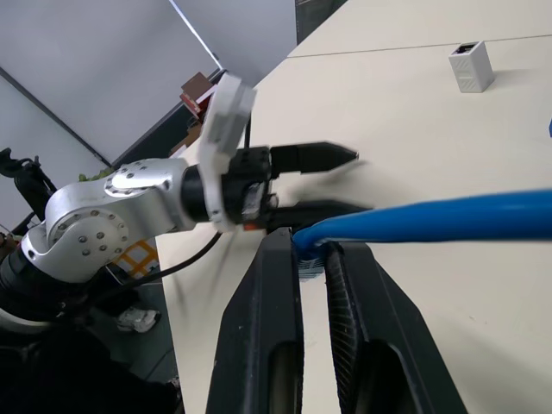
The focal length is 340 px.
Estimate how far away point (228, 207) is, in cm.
26.3
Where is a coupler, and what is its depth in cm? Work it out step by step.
Location: (472, 65)
Endpoints: (464, 43), (478, 93)
Apparent size = √((478 - 464)² + (93 - 43)²) = 52 px
Real size ≈ 4.6 cm
Distance = focal length × real size / apparent size = 340 × 4.6 / 52 = 30.1 cm
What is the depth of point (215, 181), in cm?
25.4
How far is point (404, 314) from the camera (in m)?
0.07
